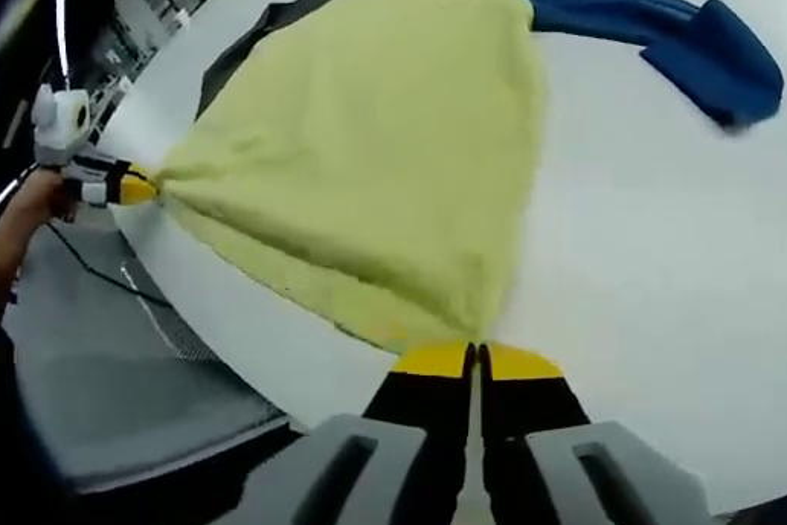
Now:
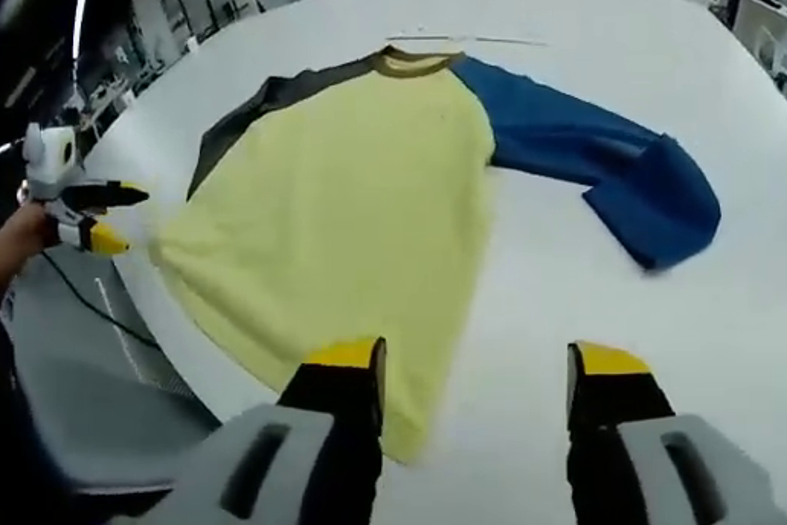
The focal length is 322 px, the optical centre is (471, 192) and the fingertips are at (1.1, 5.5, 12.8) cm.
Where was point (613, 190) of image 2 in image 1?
[670, 49]
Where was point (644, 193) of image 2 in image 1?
[703, 52]
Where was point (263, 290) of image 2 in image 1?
[290, 197]
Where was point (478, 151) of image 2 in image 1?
[517, 18]
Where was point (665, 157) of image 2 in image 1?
[717, 19]
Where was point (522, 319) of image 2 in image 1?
[601, 180]
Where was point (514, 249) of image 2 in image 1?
[577, 106]
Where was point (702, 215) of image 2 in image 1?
[766, 76]
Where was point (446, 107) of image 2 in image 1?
out of view
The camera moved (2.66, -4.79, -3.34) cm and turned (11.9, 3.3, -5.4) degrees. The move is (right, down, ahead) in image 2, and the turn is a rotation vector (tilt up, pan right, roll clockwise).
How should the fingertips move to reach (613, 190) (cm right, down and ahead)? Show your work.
Match in image 1: (670, 49)
Lens distortion: too large to triangulate
Depth by eye ≈ 24.5 cm
Right of the camera ≈ 11.5 cm
Down from the camera ≈ -0.1 cm
Offset = (right, down, depth) − fingertips = (11.5, -0.1, 24.5) − (1.1, 5.5, 12.8) = (10.4, -5.6, 11.7) cm
Would the fingertips close on that exact spot? no
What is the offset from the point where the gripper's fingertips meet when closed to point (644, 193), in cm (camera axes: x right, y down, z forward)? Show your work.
Match in image 1: (703, 52)
Lens distortion: too large to triangulate
Depth by eye ≈ 23.6 cm
Right of the camera ≈ 14.1 cm
Down from the camera ≈ 0.0 cm
Offset = (right, down, depth) − fingertips = (14.1, 0.0, 23.6) − (1.1, 5.5, 12.8) = (13.0, -5.5, 10.8) cm
Would the fingertips close on that exact spot? no
